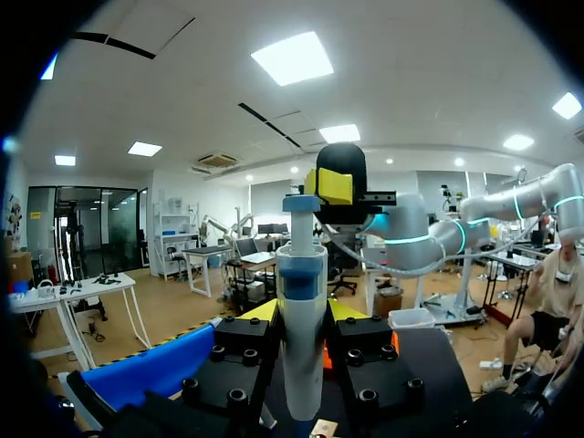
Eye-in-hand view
- 3D distance between point (411, 168) and point (408, 132): 2.00 m
- 3D distance between point (198, 201) and point (411, 167): 5.80 m
- 3D distance between point (243, 221) and point (226, 119): 1.82 m
- point (408, 132) distance from viewpoint: 2.58 m
- depth to point (411, 168): 4.27 m
- viewer distance to point (384, 173): 4.76 m
- point (198, 201) distance from viewpoint: 4.84 m
- farther from lens, point (411, 167) or point (243, 221): point (411, 167)
